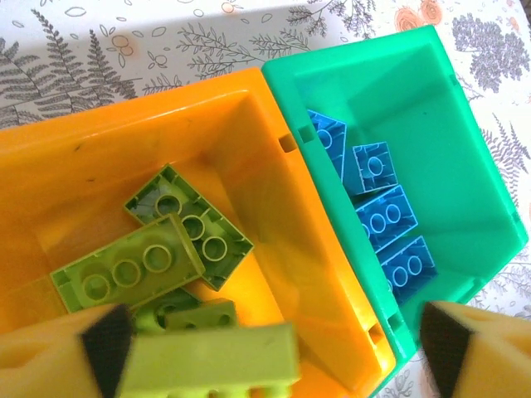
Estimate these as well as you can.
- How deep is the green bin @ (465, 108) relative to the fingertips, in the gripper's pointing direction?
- approx. 11.8 centimeters
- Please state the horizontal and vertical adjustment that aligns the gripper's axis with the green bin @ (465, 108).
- 11.0 centimeters to the right, then 3.9 centimeters up
